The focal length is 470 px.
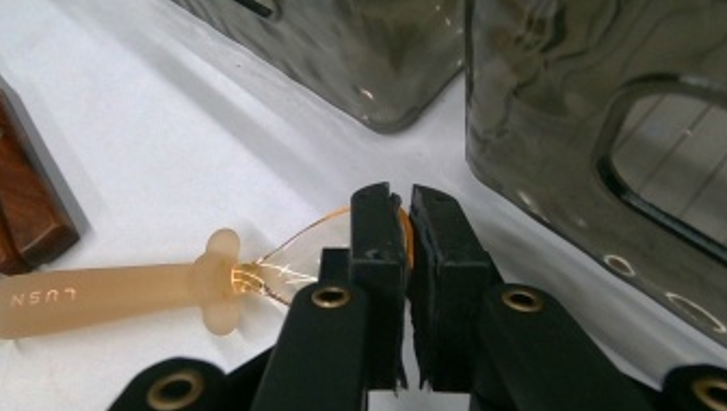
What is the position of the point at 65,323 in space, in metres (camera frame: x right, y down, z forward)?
(-0.083, 0.033, 0.129)

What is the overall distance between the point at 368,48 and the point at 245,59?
0.074m

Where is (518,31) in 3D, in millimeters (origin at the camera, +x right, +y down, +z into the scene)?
(25, -28, 76)

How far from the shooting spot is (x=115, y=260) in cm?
14.4

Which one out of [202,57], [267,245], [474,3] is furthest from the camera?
[202,57]

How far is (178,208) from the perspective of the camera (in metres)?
0.147

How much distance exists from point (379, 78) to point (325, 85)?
0.086 feet

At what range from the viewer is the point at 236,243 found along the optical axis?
0.132 m

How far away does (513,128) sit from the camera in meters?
0.097

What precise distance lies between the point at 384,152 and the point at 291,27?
0.045 metres

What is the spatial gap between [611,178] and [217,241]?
0.320 feet

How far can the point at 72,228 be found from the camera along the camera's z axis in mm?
147

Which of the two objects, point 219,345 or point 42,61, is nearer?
point 219,345

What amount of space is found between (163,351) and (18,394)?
0.045 metres

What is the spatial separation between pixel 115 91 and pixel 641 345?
191mm

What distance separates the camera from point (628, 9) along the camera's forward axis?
0.059 m

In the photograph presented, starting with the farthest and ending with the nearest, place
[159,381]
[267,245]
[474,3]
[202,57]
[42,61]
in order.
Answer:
1. [42,61]
2. [202,57]
3. [267,245]
4. [474,3]
5. [159,381]

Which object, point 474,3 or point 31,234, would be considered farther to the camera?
point 31,234

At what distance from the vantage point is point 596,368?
0.057 metres

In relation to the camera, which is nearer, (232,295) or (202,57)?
(232,295)

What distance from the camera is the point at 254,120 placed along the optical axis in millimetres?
158

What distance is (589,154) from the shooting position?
0.085 metres

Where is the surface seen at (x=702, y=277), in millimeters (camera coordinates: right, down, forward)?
(62, 13, 87)
